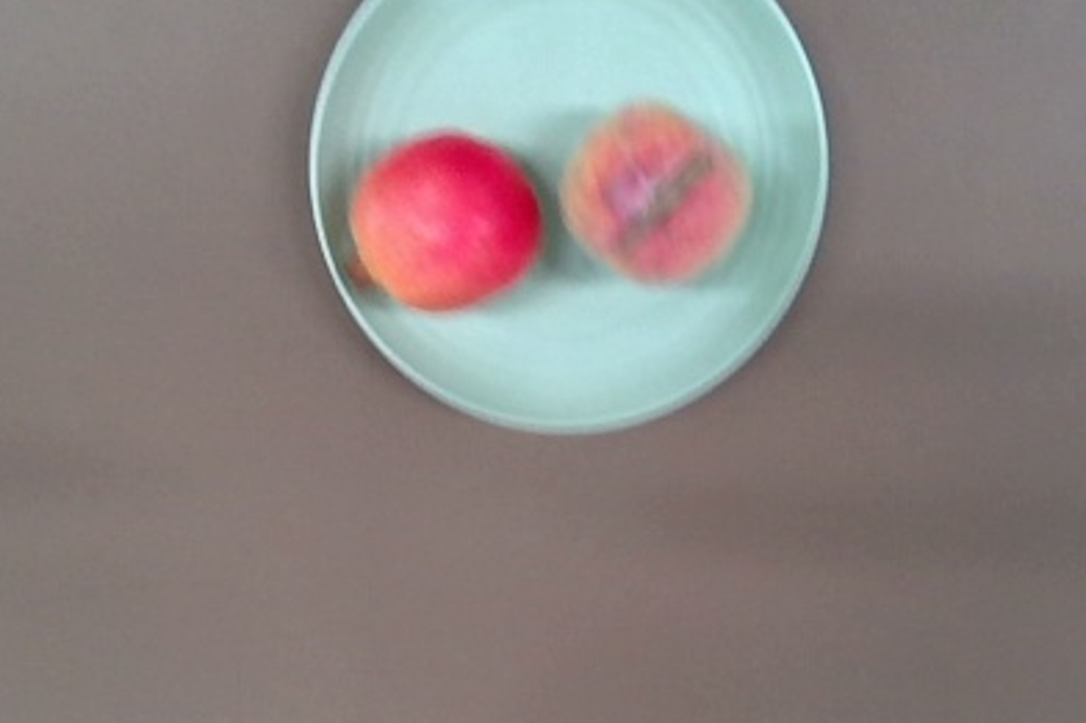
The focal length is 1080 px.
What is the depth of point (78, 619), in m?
0.574
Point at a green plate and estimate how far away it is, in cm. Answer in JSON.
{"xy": [541, 15], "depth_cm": 46.5}
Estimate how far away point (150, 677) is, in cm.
58.7
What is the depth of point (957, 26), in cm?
46.9
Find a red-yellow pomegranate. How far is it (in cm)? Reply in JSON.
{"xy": [447, 214], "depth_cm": 43.2}
